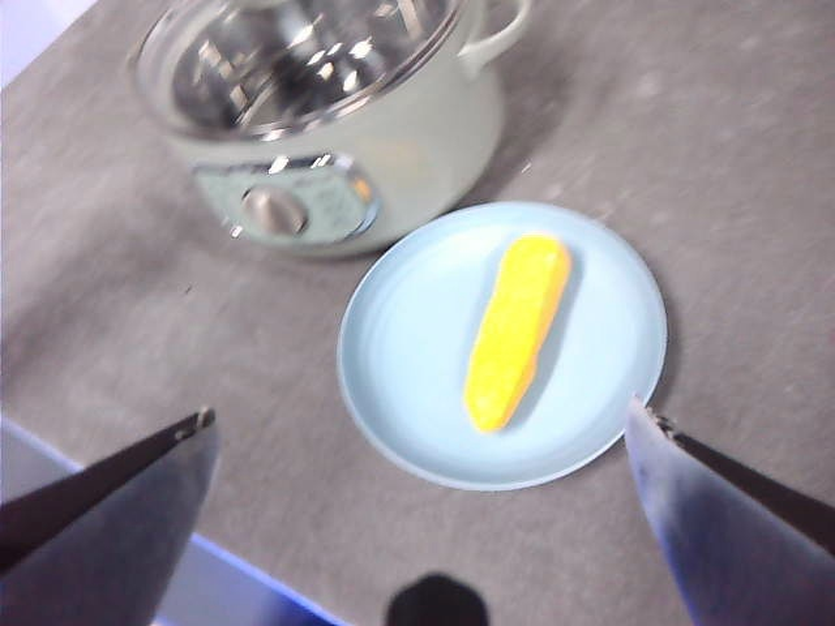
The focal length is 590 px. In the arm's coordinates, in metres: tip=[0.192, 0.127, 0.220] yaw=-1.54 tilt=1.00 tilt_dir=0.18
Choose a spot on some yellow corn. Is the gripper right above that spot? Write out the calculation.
Yellow corn: at (535, 270)
Where the gripper would land: (514, 595)
Gap right in the picture ≈ 0.031 m
Gap up in the picture ≈ 0.172 m
Picture right, in the arm's axes = (cos(yaw), sin(yaw)) = (cos(-1.54), sin(-1.54)) = (0.031, -1.000)
Picture up, in the arm's axes = (-sin(yaw), cos(yaw)) = (1.000, 0.031)
Move = gap right × picture right + gap up × picture up = 0.031 × (0.031, -1.000) + 0.172 × (1.000, 0.031) = (0.173, -0.026) m
Target = tip + move = (0.192, 0.127) + (0.173, -0.026) = (0.365, 0.101) m
Distance to move = √(0.173² + (-0.026)²) = 0.175 m
Lined up (within 0.02 m)? 0.175 ≥ 0.02, so no
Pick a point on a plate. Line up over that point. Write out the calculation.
Plate: at (415, 309)
Where the gripper would land: (514, 595)
Gap right in the picture ≈ -0.053 m
Gap up in the picture ≈ 0.181 m
Picture right, in the arm's axes = (cos(yaw), sin(yaw)) = (cos(-1.54), sin(-1.54)) = (0.031, -1.000)
Picture up, in the arm's axes = (-sin(yaw), cos(yaw)) = (1.000, 0.031)
Move = gap right × picture right + gap up × picture up = -0.053 × (0.031, -1.000) + 0.181 × (1.000, 0.031) = (0.179, 0.059) m
Target = tip + move = (0.192, 0.127) + (0.179, 0.059) = (0.371, 0.186) m
Distance to move = √(0.179² + 0.059²) = 0.188 m
Lined up to begin with (within 0.02 m)? 0.188 ≥ 0.02, so no
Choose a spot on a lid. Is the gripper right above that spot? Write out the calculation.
Lid: at (244, 68)
Where the gripper would land: (514, 595)
Gap right in the picture ≈ -0.179 m
Gap up in the picture ≈ 0.379 m
Picture right, in the arm's axes = (cos(yaw), sin(yaw)) = (cos(-1.54), sin(-1.54)) = (0.031, -1.000)
Picture up, in the arm's axes = (-sin(yaw), cos(yaw)) = (1.000, 0.031)
Move = gap right × picture right + gap up × picture up = -0.179 × (0.031, -1.000) + 0.379 × (1.000, 0.031) = (0.373, 0.191) m
Target = tip + move = (0.192, 0.127) + (0.373, 0.191) = (0.565, 0.318) m
Distance to move = √(0.373² + 0.191²) = 0.419 m
Lined up (within 0.02 m)? 0.419 ≥ 0.02, so no
